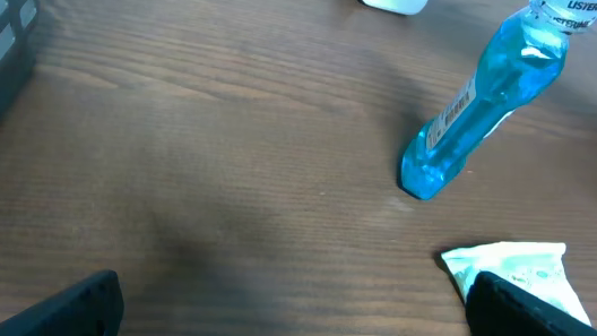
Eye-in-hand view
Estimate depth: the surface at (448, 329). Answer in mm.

Around 223 mm.

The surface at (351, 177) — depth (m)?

Around 0.272 m.

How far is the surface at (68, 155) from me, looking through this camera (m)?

Around 0.219 m.

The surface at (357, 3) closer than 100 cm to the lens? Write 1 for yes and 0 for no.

1

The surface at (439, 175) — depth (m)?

Around 0.259 m.

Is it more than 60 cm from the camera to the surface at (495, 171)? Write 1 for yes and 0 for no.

0

